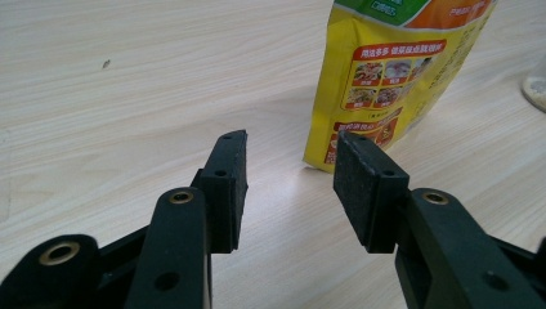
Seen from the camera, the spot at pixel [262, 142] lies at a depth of 21.8 cm.
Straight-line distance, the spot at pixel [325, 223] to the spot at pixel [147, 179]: 12.1 cm.
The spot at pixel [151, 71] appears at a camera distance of 27.2 cm.
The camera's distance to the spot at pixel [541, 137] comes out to 24.2 cm.
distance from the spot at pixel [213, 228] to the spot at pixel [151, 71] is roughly 23.9 cm
